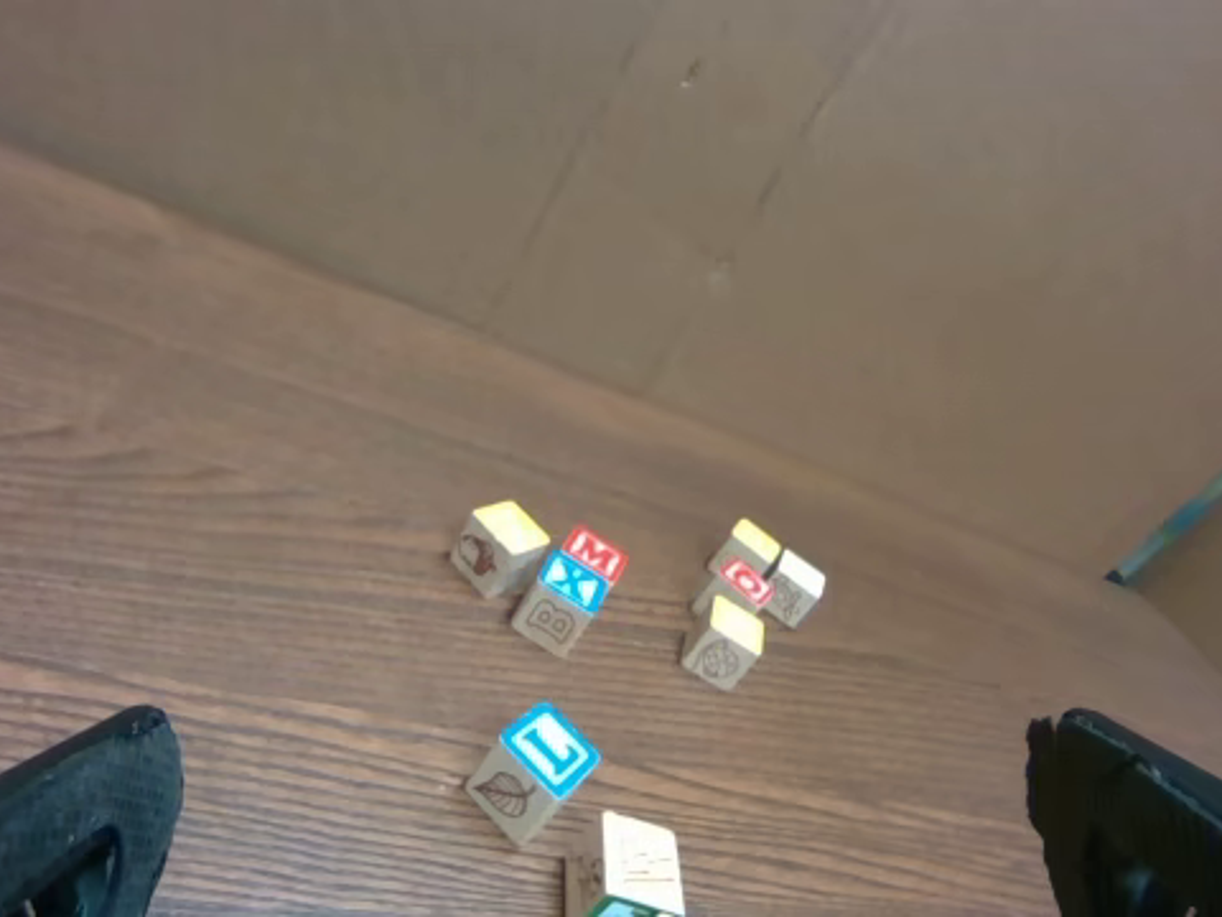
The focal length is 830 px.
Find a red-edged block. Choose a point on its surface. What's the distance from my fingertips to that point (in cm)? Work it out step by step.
Where the fingertips would meet: pixel (587, 753), depth ≈ 9.5 cm
Red-edged block: pixel (589, 548), depth ≈ 40.4 cm
Forward = object depth - fingertip depth = 40.4 - 9.5 = 30.9 cm
Right of the fingertips ≈ -0.2 cm
Down from the fingertips ≈ 0.9 cm
Straight-line distance = √(forward² + right² + down²) = √(30.9² + (-0.2)² + 0.9²) = 30.9 cm
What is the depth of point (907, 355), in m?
0.73
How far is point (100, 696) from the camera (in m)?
0.25
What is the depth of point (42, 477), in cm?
31.0
